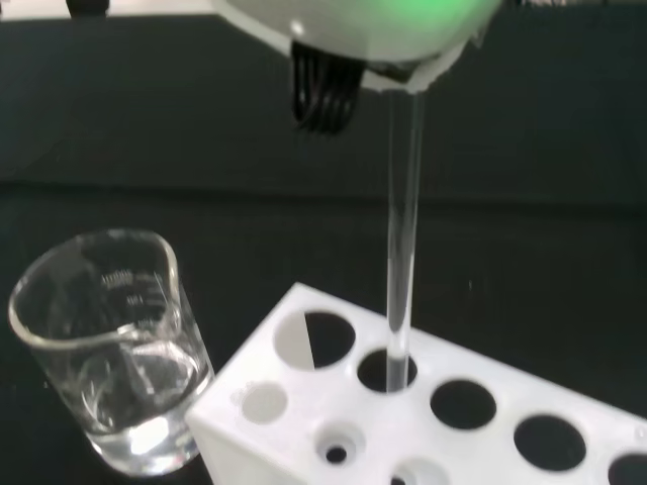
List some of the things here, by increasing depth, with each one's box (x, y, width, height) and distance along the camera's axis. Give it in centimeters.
1. white test tube rack: [186, 284, 461, 201], 21.8 cm
2. clear glass beaker: [9, 229, 204, 247], 30.1 cm

